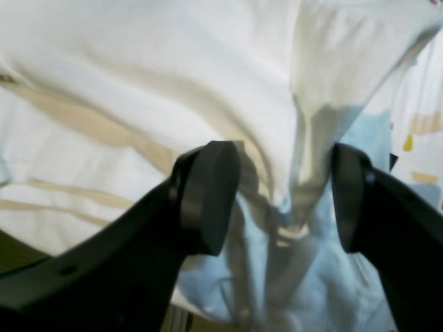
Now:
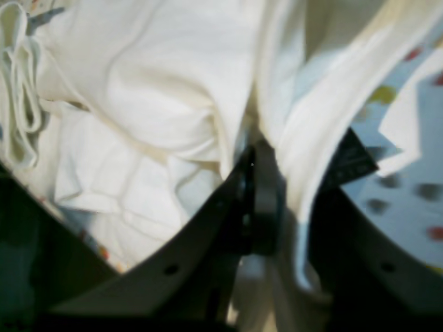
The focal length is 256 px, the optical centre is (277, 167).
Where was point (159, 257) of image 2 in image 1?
on the gripper
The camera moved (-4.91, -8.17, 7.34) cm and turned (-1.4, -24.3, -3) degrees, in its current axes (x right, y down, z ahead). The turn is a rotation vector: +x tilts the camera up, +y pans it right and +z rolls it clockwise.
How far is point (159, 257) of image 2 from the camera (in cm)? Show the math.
In image 1: it moves with the camera, so can't triangulate
Depth ≈ 6.0 cm
